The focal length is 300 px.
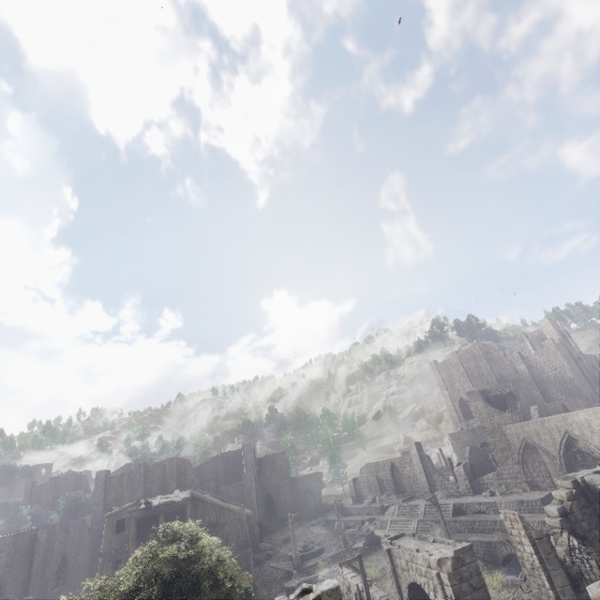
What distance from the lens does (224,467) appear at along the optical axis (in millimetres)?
49719

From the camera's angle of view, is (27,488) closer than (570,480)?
No

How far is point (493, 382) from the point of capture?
1999 inches

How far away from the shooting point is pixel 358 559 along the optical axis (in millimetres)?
18484

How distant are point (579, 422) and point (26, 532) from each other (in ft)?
169

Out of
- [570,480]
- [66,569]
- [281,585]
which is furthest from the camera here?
[66,569]

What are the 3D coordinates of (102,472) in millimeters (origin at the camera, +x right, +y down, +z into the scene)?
(-26806, 23368, 40750)

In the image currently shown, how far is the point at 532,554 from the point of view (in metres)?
15.1

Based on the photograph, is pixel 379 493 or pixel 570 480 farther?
pixel 379 493

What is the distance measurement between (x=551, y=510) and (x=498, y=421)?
2840cm

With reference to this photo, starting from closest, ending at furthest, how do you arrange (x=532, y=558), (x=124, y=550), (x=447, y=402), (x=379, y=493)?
(x=532, y=558) → (x=124, y=550) → (x=379, y=493) → (x=447, y=402)

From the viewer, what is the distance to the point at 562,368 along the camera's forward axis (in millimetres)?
43469

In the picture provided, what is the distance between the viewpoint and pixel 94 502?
3906 cm

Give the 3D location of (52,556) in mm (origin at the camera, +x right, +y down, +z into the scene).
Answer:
(-25468, 26335, 30812)

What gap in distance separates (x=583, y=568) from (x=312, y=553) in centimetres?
2400

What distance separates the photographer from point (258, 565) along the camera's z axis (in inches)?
1362

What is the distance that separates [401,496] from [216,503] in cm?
2569

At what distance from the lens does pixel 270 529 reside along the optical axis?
47.7 m

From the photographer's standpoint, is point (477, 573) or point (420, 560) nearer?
point (477, 573)

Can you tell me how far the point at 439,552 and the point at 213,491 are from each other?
32.8 m

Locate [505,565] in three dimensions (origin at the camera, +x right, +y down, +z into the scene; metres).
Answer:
(16.71, 21.58, 24.36)

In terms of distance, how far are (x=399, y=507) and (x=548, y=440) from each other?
1869 cm

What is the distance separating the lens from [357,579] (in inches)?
955
